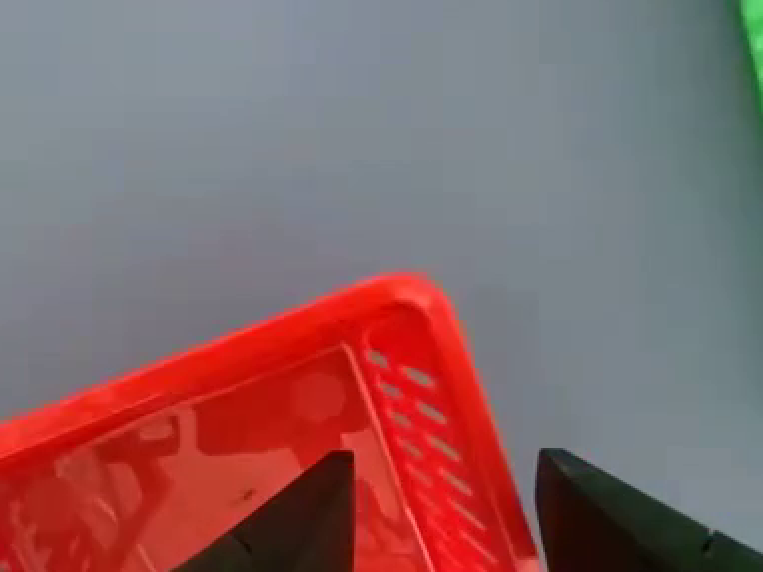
**If someone blew on the red basket at 44,513 from the side facing the middle of the photo, which way would it drift in the image, left or right?**
left

**If air were blown at the red basket at 44,513 from the photo's middle outward, which way would the red basket at 44,513 be pushed, right or left?**
left

